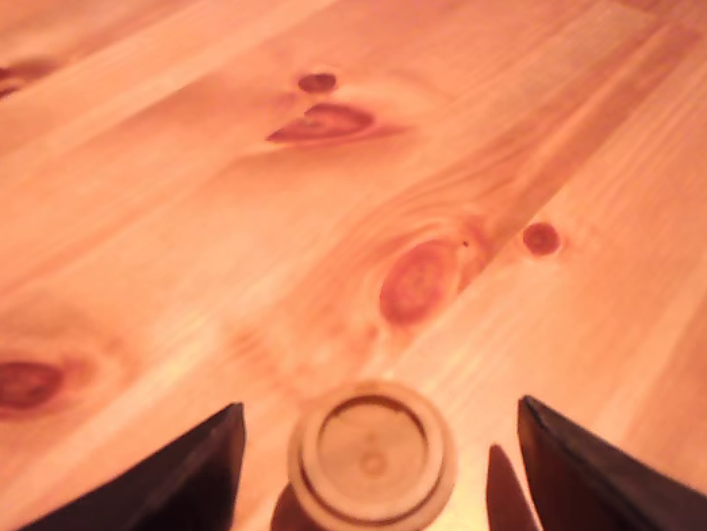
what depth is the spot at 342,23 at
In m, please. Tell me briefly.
Approximately 0.263 m.

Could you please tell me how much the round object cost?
Sorry, I can't tell from the photo.

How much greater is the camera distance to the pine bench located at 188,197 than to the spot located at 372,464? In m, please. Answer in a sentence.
It's 0.085 m farther away.

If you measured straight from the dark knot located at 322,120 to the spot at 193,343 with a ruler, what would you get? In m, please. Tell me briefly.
~0.099 m

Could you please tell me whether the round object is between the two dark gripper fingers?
Yes, the round object sits between the two dark fingers.

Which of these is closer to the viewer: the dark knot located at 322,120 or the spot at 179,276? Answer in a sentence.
The spot at 179,276 is closest.

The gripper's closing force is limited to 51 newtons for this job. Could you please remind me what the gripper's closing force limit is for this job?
The closing force limit is 51 newtons.

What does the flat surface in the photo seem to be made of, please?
It seems to be made of wood.

